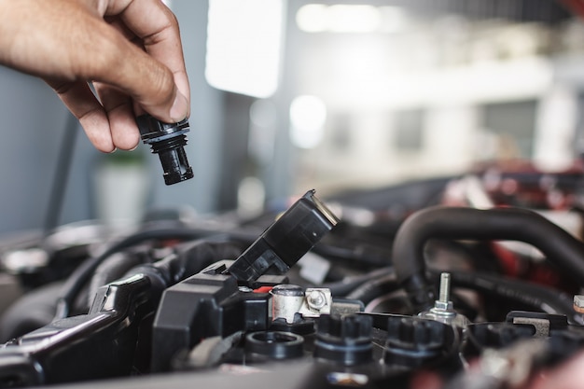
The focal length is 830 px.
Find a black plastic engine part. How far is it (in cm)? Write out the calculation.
Pixel: (203, 313)
Edge pixels: (152, 339), (284, 279)
Size in the image = √((284 − 152)² + (339 − 279)²) = 145 px
Actual size ≈ 7.5 cm
Depth = focal length × actual size ÷ size in the image = 830 × 7.5 ÷ 145 = 42.9 cm
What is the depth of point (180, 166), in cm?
53.6
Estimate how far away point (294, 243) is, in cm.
48.2
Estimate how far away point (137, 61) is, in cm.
48.2
